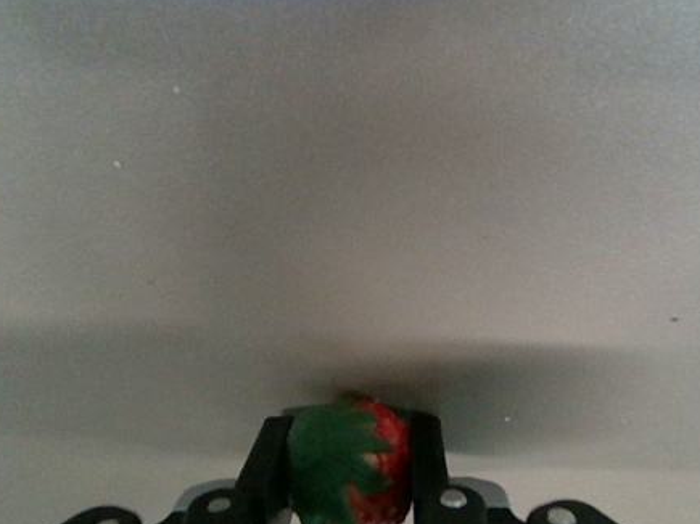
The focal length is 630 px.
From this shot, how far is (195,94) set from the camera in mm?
115

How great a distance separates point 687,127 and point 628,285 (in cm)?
3.5

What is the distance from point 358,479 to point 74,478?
9.5cm

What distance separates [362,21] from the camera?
103 millimetres

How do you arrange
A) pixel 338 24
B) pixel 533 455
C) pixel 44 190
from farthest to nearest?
pixel 533 455, pixel 44 190, pixel 338 24

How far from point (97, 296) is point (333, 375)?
0.187ft

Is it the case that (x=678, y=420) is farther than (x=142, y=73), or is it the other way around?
(x=678, y=420)

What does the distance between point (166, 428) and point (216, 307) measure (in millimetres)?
45

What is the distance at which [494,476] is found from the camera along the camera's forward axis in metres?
0.163

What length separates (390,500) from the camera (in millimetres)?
137

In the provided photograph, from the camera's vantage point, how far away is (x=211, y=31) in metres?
0.108

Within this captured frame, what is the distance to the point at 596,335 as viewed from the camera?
0.439 ft

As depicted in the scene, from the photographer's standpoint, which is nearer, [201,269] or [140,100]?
[140,100]

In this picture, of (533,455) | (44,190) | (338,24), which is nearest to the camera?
(338,24)

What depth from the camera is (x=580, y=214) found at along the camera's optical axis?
0.118 m

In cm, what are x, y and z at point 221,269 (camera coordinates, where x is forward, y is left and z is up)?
(13.7, 2.8, -0.1)

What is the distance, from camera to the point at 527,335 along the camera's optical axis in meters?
0.136

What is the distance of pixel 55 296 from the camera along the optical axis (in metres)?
0.148

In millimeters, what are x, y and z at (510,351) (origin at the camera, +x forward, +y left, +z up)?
(139, -36, -20)

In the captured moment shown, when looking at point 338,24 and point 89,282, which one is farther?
point 89,282

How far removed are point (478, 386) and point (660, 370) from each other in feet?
0.135

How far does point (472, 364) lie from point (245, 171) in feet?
0.219

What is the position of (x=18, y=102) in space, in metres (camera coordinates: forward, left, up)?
(0.121, 0.063, 0.031)
